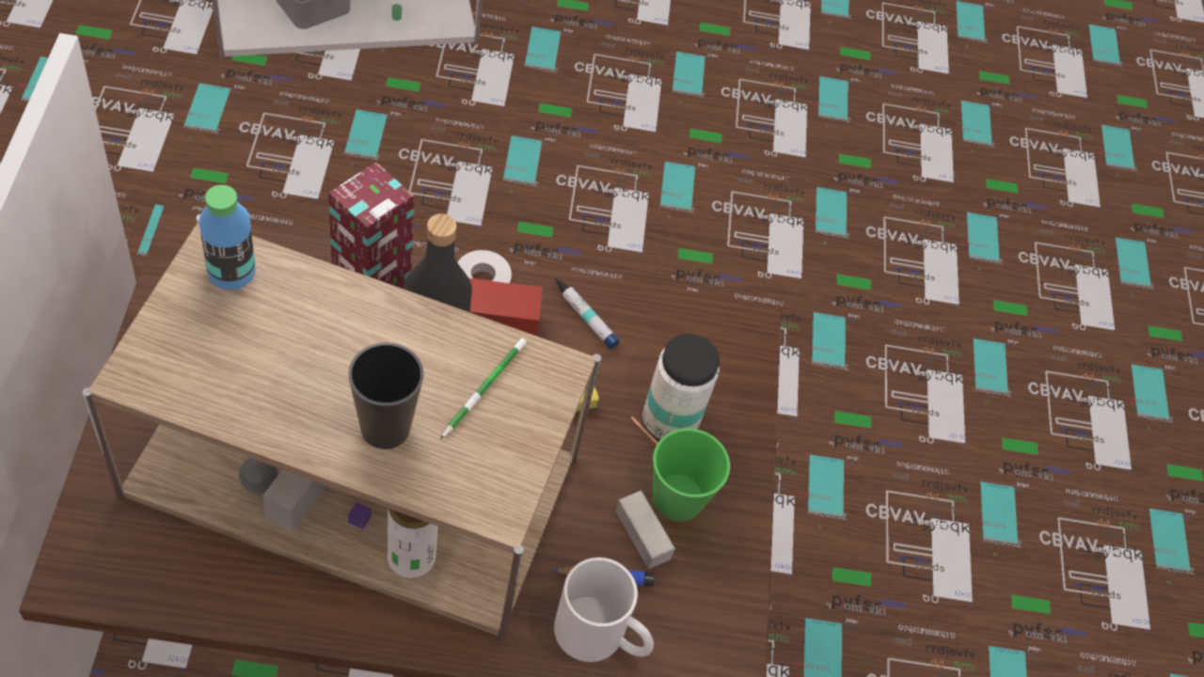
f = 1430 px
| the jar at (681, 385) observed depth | 5.4 ft. |
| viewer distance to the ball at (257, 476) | 5.2 ft. |
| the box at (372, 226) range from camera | 5.3 ft. |
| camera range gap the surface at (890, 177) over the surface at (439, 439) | 4.6 ft. |
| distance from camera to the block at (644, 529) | 5.4 ft. |
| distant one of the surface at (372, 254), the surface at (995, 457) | The surface at (995, 457). |
